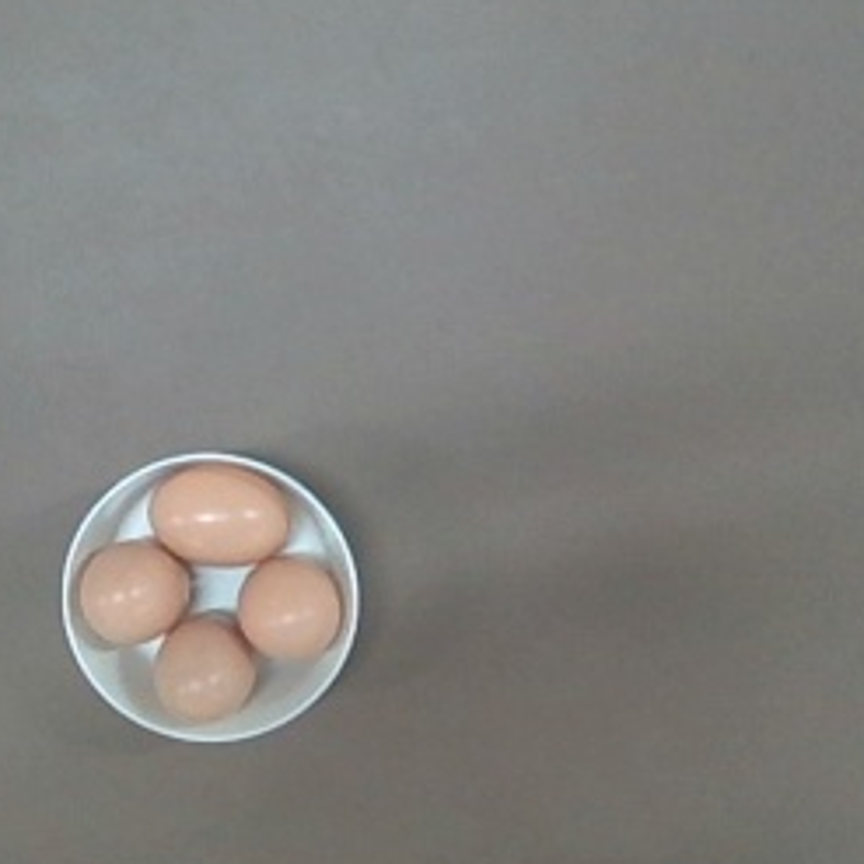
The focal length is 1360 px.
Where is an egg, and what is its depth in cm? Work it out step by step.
Location: (222, 515)
Opposite edges: (152, 514), (288, 514)
Span in the image = 288 - 152 = 136 px
Actual span ~ 5.5 cm
Distance from the camera = focal length * actual span / span in the image = 1360 * 5.5 / 136 = 55.0 cm
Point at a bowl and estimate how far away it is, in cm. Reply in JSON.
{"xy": [120, 673], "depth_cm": 56.3}
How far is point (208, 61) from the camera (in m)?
0.559
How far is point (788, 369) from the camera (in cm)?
58.1
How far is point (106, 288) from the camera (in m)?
0.572
